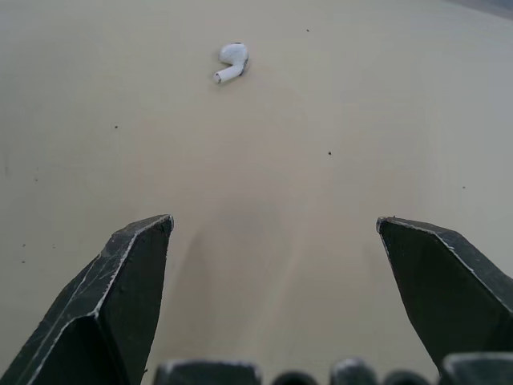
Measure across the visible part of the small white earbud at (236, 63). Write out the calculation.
Real size ≈ 1.5 cm
Edges: (220, 60), (245, 66)
Size in the image = √((245 - 220)² + (66 - 60)²) = 26 px
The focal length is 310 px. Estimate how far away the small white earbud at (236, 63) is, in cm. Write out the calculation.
Depth = focal length × real size / size in the image = 310 × 1.5 / 26 = 17.9 cm
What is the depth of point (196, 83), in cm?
16.5
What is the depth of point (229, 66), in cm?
17.6
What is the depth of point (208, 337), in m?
0.10
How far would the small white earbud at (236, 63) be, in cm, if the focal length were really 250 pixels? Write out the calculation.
Depth = focal length × real size / size in the image = 250 × 1.5 / 26 = 14.4 cm
